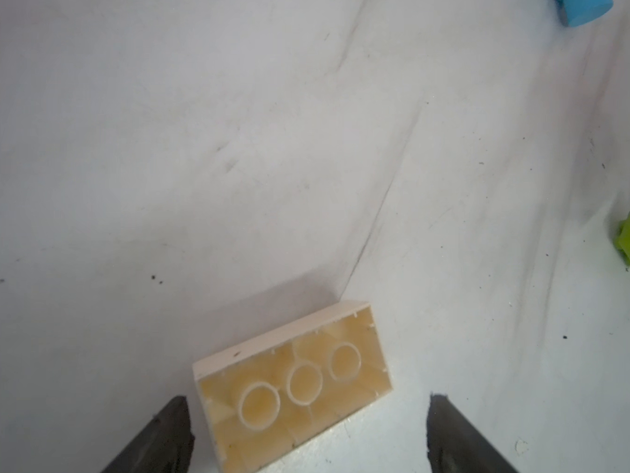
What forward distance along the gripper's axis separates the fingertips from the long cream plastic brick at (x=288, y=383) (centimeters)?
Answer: Roughly 0.8 cm ahead of the tips.
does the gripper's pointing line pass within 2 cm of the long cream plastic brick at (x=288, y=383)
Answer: Yes
